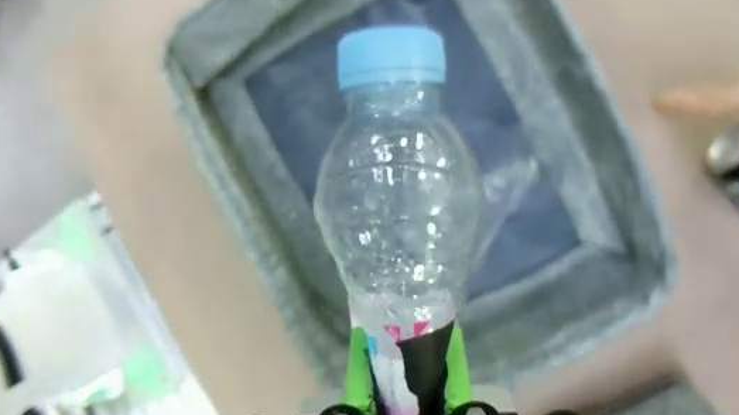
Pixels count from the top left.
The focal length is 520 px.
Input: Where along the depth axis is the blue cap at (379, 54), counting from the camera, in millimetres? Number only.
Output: 133
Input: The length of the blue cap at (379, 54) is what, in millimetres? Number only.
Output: 29
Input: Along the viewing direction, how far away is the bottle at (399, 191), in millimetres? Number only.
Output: 129
